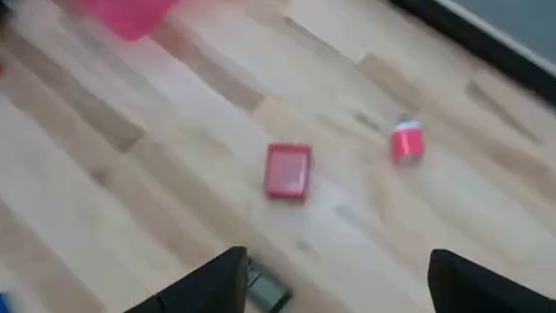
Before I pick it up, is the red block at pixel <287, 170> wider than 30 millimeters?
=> Yes.
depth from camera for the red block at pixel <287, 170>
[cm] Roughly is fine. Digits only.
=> 41
